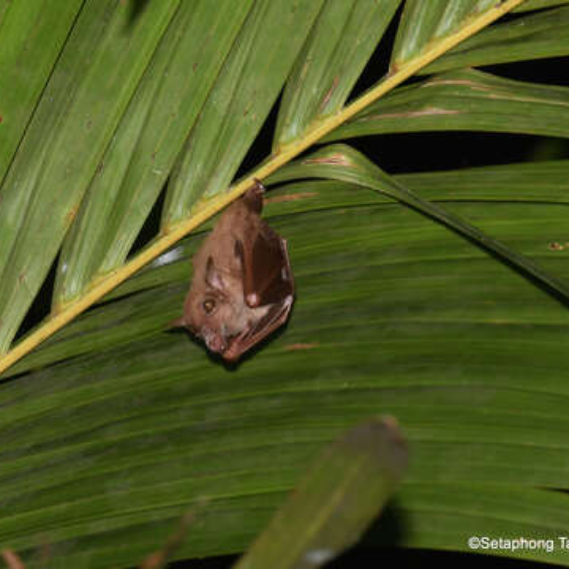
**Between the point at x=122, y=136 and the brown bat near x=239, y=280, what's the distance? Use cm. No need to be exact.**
10

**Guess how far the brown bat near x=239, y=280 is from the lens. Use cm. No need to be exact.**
67

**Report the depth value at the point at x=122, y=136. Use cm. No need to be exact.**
67

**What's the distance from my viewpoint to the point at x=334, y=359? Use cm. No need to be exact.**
63

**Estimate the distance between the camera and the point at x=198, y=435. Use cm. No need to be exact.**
63

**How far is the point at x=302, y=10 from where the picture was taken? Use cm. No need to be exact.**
67

